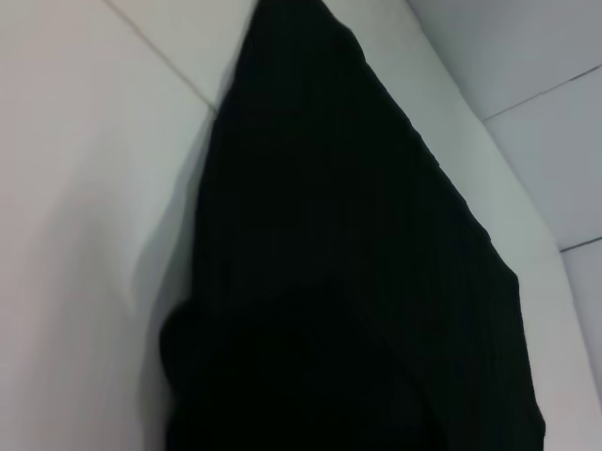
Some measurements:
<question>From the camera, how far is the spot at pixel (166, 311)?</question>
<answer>Around 10 inches.</answer>
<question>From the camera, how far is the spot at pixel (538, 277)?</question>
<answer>Around 37 inches.</answer>
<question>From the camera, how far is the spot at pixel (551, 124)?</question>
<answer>Around 40 inches.</answer>
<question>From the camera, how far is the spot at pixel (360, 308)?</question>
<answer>Around 15 inches.</answer>
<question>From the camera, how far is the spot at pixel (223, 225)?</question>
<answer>Around 12 inches.</answer>
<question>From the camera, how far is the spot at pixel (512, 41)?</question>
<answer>Around 36 inches.</answer>
